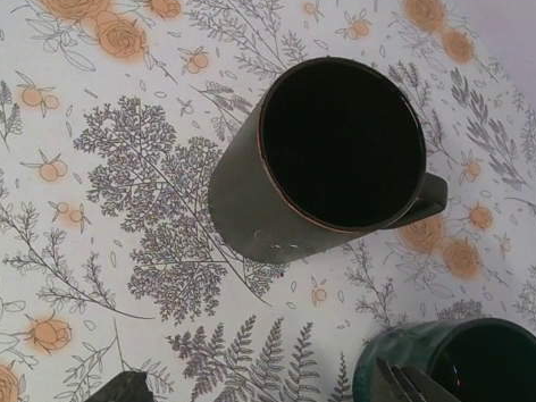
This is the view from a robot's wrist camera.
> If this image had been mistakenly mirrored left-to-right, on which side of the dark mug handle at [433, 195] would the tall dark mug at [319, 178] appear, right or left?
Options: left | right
right
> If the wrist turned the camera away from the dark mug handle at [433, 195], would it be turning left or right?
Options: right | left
left
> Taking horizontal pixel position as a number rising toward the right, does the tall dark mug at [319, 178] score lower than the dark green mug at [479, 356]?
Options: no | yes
yes
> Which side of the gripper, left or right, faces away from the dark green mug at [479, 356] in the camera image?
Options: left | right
left
